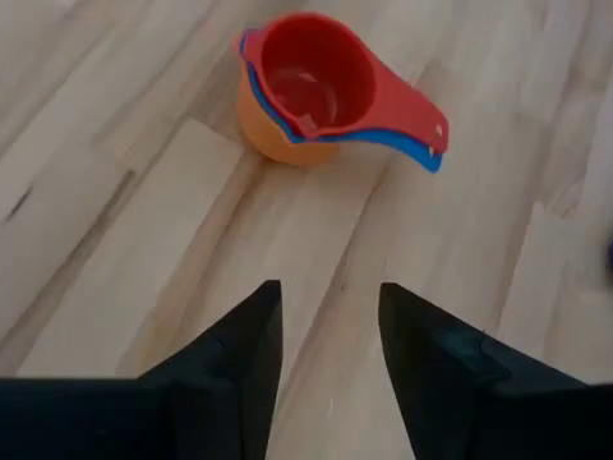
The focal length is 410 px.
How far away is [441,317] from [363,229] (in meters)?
0.214

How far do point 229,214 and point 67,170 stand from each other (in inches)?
3.85

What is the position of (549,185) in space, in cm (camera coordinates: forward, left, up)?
(37.0, -21.8, 3.9)

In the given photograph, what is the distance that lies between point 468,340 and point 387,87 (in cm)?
21.3

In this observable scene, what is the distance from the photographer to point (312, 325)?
270mm

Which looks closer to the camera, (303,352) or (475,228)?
(303,352)

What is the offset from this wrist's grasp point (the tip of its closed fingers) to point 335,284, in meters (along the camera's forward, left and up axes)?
(0.172, -0.011, -0.017)

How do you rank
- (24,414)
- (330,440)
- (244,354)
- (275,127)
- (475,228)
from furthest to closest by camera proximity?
(475,228) → (330,440) → (275,127) → (244,354) → (24,414)

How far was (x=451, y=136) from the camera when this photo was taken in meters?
0.343

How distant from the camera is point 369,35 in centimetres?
33.7

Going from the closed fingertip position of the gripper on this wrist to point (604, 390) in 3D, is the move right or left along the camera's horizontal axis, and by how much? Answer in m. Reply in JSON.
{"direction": "right", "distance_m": 0.020}

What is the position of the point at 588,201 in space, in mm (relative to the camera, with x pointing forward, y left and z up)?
(383, -261, 27)

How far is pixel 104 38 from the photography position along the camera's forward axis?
263mm

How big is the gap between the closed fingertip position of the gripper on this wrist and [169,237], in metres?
0.170

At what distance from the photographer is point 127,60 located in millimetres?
265

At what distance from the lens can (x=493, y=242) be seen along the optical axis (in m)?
0.335

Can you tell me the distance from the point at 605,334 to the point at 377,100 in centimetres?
29.4

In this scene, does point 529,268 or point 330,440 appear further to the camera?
point 529,268

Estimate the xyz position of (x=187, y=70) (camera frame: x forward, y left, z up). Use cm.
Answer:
(27.7, 8.0, 10.7)

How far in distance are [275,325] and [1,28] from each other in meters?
0.275

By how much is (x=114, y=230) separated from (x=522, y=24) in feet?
1.357

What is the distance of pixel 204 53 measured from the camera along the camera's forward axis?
0.284 meters

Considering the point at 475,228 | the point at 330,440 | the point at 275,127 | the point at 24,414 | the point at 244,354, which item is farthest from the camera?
the point at 475,228

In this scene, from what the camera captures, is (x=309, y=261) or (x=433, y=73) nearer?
(x=309, y=261)

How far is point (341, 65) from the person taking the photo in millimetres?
270

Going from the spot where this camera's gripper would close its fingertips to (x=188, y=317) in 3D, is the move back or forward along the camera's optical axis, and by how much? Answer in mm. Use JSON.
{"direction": "forward", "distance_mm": 136}

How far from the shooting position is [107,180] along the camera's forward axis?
0.246 meters
